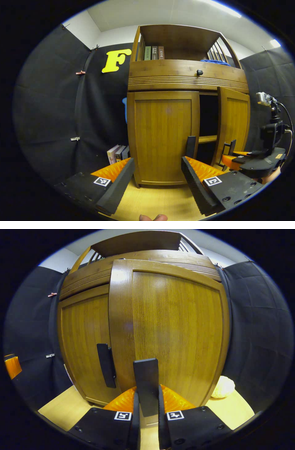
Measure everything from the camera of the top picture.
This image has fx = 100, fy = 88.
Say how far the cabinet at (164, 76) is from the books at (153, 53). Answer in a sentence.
The vector from the cabinet at (164, 76) to the books at (153, 53) has a length of 15.5 inches.

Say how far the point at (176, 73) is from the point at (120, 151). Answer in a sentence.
The vector from the point at (176, 73) to the point at (120, 151) has a length of 21.8 inches.

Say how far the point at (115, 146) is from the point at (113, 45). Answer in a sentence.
The vector from the point at (115, 146) to the point at (113, 45) has a length of 46.5 inches.

